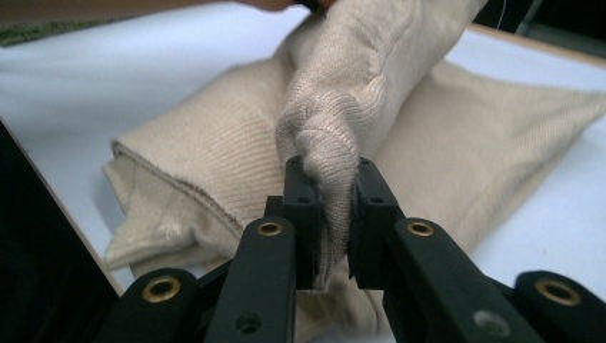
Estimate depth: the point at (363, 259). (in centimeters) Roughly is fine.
About 8 cm
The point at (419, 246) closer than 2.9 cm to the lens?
Nope
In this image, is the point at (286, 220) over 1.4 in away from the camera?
Yep
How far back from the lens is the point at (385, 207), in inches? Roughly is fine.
About 3 in
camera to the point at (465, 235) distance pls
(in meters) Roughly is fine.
About 0.18 m
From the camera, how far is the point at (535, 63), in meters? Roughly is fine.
About 0.36 m
